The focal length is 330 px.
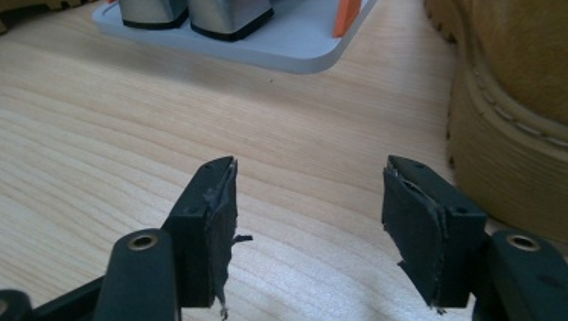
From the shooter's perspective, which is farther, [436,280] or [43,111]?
[43,111]

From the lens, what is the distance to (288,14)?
10.47 inches

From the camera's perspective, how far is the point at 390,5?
0.272 m

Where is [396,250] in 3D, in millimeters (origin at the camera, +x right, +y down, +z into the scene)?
(48, 39, 142)

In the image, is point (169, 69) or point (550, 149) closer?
point (550, 149)

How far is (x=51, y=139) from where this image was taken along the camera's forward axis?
0.216 m

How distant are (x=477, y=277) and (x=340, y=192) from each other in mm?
95

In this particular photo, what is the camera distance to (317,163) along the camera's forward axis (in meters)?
0.177

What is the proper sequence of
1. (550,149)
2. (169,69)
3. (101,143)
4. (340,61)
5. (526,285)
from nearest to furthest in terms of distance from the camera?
(526,285), (550,149), (101,143), (340,61), (169,69)

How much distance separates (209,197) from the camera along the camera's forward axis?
0.252 ft

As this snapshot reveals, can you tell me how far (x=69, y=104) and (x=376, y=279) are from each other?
0.782ft

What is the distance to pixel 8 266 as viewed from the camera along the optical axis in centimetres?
15.9

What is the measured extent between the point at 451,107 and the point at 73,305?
0.605 feet

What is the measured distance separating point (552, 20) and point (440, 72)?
0.113 metres

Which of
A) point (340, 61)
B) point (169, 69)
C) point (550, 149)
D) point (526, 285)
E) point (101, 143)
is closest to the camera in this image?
point (526, 285)

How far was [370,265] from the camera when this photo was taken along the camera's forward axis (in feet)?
0.457

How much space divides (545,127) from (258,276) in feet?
0.400

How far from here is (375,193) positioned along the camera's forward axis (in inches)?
6.34

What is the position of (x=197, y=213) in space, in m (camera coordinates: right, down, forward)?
(-0.018, 0.011, 0.070)

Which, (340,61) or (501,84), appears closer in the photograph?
(501,84)

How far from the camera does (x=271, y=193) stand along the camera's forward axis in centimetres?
16.8

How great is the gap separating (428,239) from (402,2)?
0.255 meters

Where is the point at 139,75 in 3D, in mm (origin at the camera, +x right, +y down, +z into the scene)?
(-111, -65, 252)
